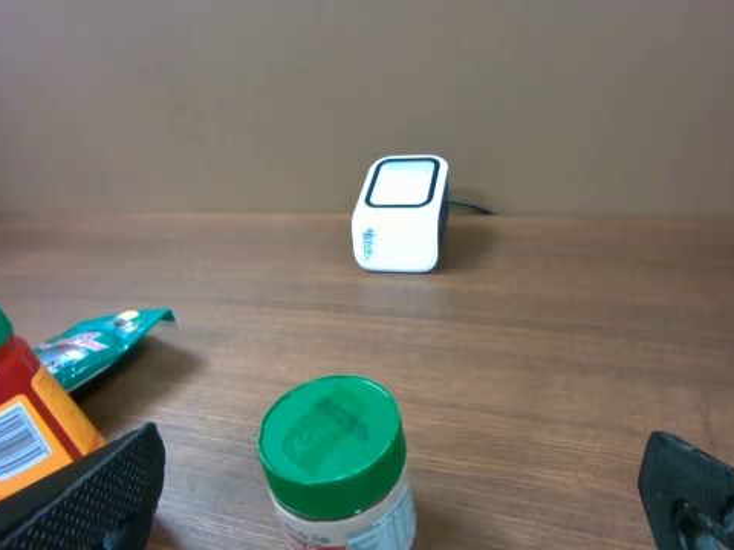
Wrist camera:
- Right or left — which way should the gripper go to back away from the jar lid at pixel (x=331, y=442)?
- right
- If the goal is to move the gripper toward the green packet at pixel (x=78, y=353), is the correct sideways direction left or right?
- left
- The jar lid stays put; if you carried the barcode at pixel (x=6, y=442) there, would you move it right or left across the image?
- right
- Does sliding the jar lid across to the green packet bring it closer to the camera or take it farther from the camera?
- farther
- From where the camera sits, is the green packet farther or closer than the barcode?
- farther
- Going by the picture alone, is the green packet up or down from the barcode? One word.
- up
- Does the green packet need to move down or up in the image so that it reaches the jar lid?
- down
